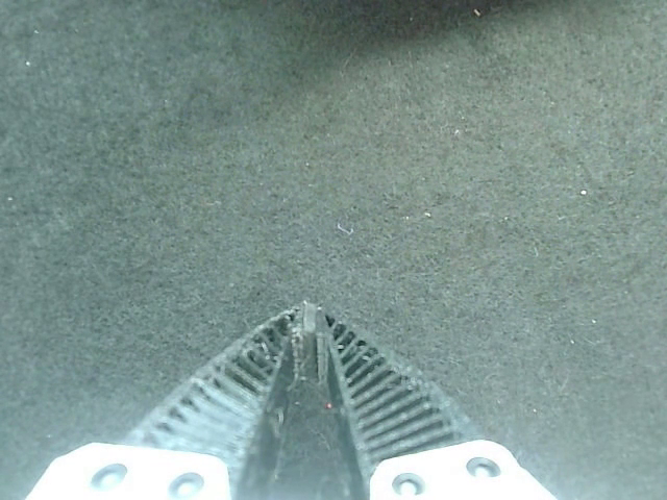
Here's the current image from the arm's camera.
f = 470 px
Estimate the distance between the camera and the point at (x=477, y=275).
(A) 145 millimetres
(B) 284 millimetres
(A)
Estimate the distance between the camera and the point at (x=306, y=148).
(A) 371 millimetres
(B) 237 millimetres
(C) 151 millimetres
(C)
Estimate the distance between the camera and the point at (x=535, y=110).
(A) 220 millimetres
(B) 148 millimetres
(B)
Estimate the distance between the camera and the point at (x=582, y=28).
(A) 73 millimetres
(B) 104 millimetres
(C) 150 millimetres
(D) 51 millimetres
(C)
